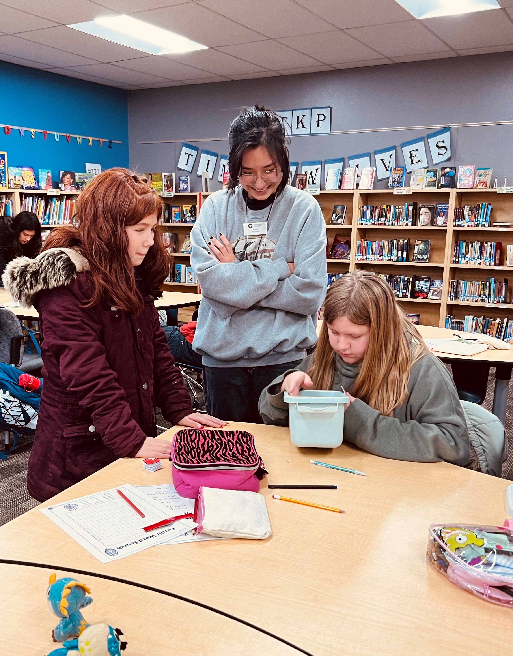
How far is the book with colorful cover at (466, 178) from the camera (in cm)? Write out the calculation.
Edge pixels: (465, 165), (465, 188)
Physical span ≈ 23.5 cm
Span in the image = 188 - 165 = 23 px
Focal length ≈ 560 px
Depth = focal length × physical span / span in the image = 560 × 23.5 / 23 = 572.2 cm
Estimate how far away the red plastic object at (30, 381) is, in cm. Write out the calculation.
Edge pixels: (18, 382), (40, 382)
Physical span ≈ 12.7 cm
Span in the image = 40 - 18 = 22 px
Depth = focal length × physical span / span in the image = 560 × 12.7 / 22 = 323.3 cm
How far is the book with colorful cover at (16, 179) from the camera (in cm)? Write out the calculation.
Edge pixels: (15, 166), (16, 188)
Physical span ≈ 24.3 cm
Span in the image = √((16 - 15)² + (188 - 166)²) = 22 px
Depth = focal length × physical span / span in the image = 560 × 24.3 / 22 = 618.5 cm
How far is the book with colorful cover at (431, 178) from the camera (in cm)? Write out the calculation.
Edge pixels: (432, 168), (430, 188)
Physical span ≈ 20.8 cm
Span in the image = √((432 - 430)² + (188 - 168)²) = 20 px
Depth = focal length × physical span / span in the image = 560 × 20.8 / 20 = 582.4 cm
